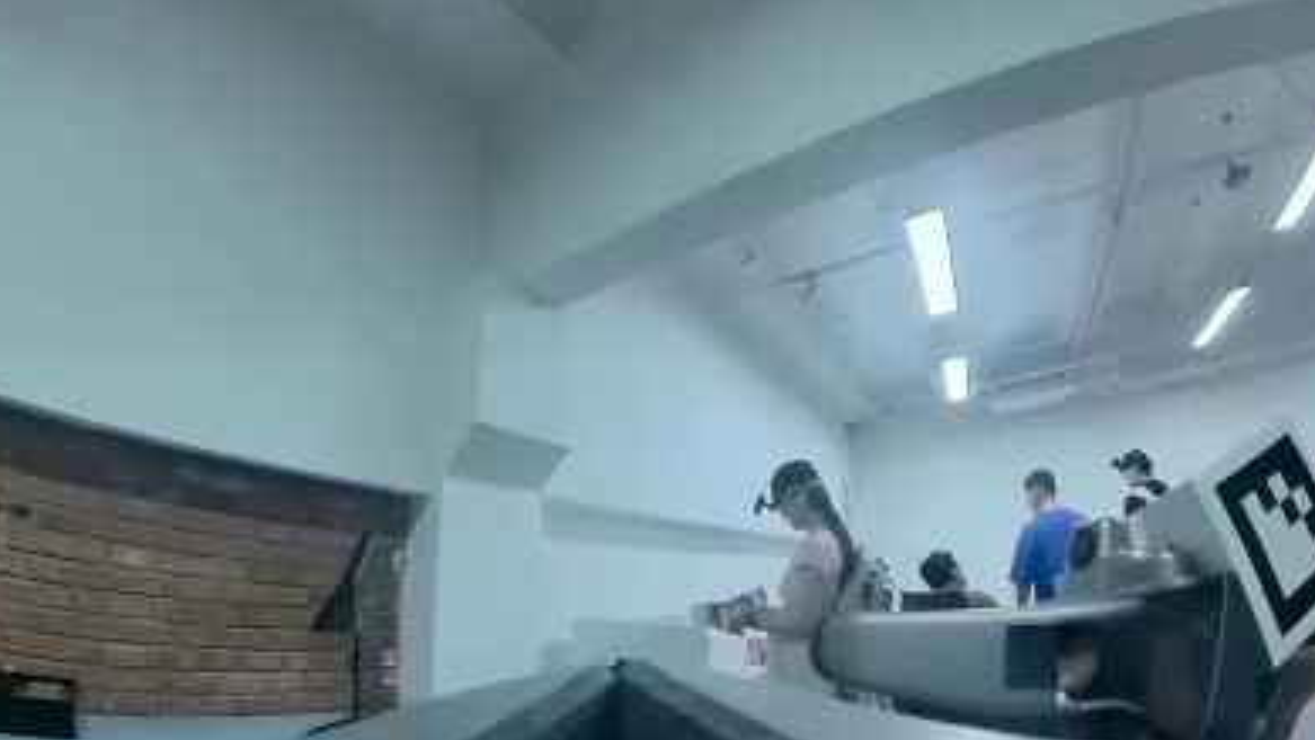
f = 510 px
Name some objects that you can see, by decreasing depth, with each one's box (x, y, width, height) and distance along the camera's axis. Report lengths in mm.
ceiling light: [906, 213, 51, 105], 2342 mm
black stand: [311, 531, 64, 189], 1081 mm

